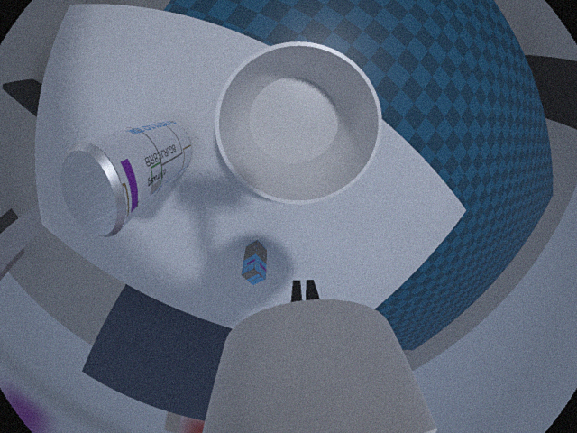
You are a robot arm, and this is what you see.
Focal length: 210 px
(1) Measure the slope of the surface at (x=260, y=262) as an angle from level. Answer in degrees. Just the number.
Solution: 90
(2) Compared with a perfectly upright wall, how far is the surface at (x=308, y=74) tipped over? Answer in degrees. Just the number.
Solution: 29
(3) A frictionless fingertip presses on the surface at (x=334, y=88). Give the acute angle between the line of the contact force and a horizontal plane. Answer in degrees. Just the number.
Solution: 26
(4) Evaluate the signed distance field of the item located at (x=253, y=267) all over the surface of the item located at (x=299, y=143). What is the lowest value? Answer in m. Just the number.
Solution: 0.084
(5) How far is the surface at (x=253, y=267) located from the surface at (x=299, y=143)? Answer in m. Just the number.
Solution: 0.133
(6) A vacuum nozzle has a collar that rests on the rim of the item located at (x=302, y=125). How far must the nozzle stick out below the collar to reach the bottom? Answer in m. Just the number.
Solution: 0.059
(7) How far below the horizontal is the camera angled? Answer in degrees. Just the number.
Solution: 61
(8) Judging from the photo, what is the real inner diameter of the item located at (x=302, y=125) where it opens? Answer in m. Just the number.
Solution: 0.115
